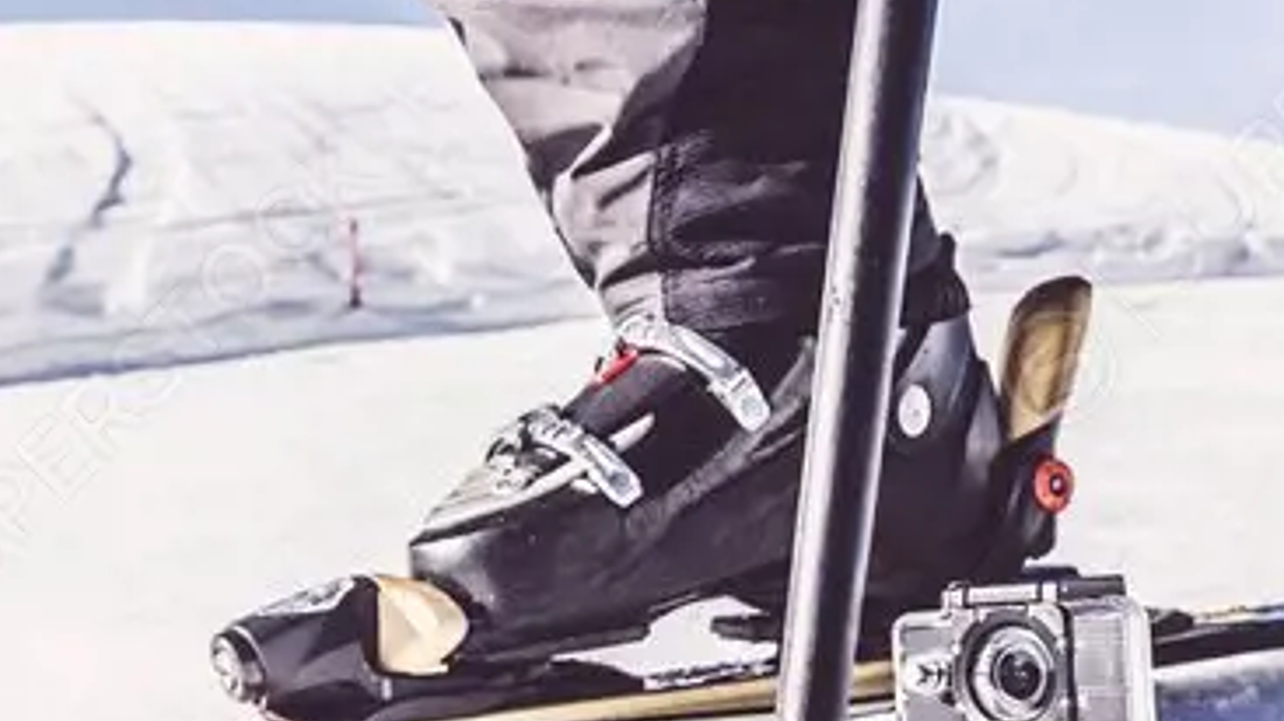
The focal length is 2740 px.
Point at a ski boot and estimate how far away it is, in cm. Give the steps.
Pixel: (669, 523)
Edge pixels: (218, 673), (1072, 379)
Span in pixels = √((1072 - 218)² + (673 - 379)²) = 903 px
Actual span ≈ 31.2 cm
Distance from the camera = focal length × actual span / span in pixels = 2740 × 31.2 / 903 = 94.7 cm
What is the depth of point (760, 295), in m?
0.974
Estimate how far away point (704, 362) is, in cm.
96.3
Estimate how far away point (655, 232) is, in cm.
98.8
